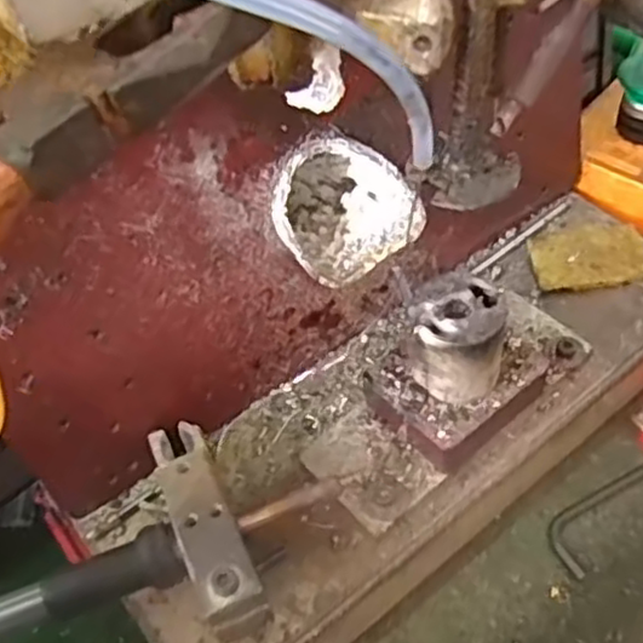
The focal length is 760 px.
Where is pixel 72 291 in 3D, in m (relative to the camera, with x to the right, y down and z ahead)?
(-0.086, -0.010, 0.266)

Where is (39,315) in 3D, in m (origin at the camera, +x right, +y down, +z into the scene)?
(-0.096, -0.002, 0.263)

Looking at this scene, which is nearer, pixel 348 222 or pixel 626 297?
pixel 348 222

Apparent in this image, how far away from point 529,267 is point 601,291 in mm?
36

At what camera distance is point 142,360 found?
297 millimetres

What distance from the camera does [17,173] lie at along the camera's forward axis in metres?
0.13

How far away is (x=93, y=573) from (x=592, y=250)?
10.52 inches

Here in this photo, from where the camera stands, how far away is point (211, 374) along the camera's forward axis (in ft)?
1.05

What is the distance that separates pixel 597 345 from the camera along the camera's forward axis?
13.53 inches

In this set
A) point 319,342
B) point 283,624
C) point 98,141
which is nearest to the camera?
point 98,141

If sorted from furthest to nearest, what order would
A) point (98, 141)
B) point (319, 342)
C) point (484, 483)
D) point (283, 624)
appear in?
point (319, 342)
point (484, 483)
point (283, 624)
point (98, 141)

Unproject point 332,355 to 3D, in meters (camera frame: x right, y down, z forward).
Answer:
(0.005, 0.016, 0.355)

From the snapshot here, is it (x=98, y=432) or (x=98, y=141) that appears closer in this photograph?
(x=98, y=141)

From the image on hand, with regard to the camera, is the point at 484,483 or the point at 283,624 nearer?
the point at 283,624

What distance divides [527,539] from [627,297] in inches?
4.86

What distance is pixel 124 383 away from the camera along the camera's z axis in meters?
0.30

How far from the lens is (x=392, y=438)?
1.013 feet

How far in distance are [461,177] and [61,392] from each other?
0.17 metres

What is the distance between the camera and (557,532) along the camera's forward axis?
0.34m

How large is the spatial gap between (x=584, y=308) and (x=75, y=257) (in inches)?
9.04

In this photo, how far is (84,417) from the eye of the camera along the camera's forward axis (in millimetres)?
294

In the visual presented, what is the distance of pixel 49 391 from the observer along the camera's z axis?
27.9cm

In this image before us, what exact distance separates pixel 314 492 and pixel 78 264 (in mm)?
115
